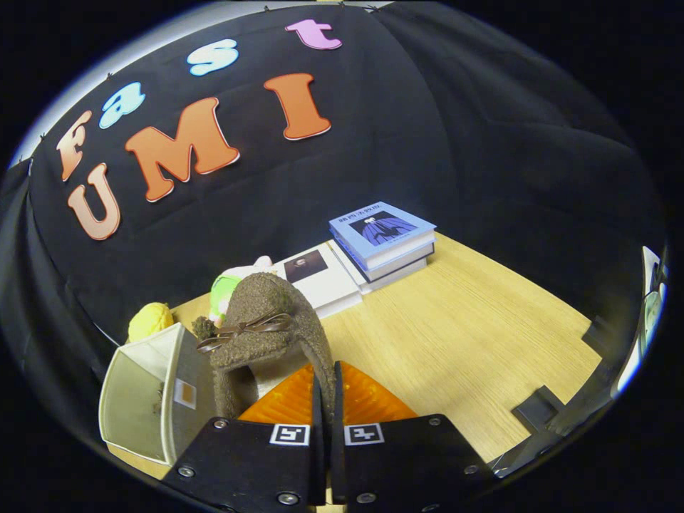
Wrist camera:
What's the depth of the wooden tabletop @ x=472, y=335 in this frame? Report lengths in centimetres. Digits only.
30.9
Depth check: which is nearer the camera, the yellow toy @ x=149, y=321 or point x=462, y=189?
yellow toy @ x=149, y=321
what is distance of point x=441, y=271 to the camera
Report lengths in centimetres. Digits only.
47.4
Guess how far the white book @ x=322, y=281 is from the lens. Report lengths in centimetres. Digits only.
50.8
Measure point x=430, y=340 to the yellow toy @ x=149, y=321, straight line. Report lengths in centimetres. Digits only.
68.4
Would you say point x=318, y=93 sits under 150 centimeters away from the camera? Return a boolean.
true
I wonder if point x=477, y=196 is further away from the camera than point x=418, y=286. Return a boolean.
true
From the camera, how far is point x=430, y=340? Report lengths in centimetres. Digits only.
33.0
